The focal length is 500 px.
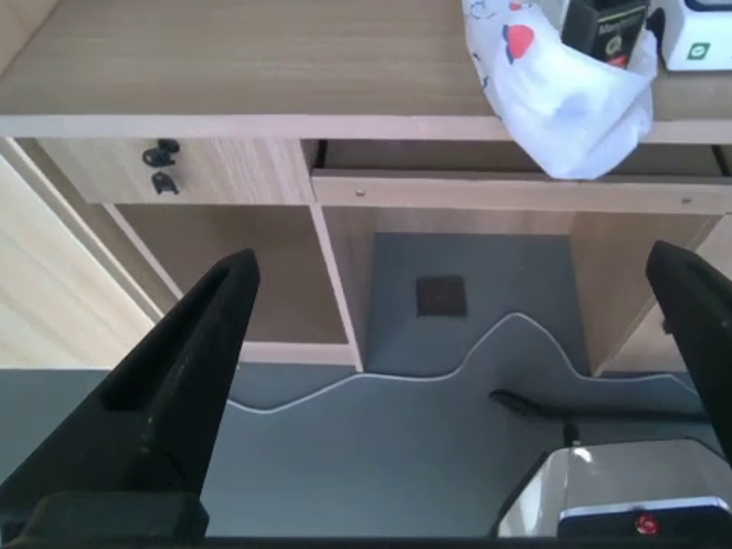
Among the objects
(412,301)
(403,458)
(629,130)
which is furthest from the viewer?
(412,301)

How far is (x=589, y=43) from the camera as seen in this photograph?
1.374ft

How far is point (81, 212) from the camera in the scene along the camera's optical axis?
2.316ft

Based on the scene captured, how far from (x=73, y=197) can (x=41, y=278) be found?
0.816 feet

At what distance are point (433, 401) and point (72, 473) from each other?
103.0 centimetres

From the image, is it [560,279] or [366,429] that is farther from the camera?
[560,279]

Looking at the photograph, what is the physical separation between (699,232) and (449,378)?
1.922ft

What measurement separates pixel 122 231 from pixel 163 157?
0.748 feet

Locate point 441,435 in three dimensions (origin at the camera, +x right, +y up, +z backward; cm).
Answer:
(15.9, -33.6, -101.8)

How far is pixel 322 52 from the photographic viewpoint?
0.554 m

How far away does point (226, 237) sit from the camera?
1.018 meters

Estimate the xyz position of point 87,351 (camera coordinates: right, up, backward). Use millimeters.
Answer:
(-601, -169, -1125)

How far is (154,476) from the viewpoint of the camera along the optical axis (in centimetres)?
8.2

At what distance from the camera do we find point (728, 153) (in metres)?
0.558

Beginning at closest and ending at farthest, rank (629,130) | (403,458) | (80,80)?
(629,130)
(80,80)
(403,458)

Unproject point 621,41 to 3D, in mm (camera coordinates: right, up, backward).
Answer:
(226, 205, -425)

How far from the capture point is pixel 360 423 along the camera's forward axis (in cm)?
104.7

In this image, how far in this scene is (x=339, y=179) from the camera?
60.0cm

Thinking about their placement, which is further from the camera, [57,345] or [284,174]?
[57,345]

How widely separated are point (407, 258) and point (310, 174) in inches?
26.42

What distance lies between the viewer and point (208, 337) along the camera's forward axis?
0.103 m

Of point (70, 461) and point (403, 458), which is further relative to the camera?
point (403, 458)

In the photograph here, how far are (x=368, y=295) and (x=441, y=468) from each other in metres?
0.407
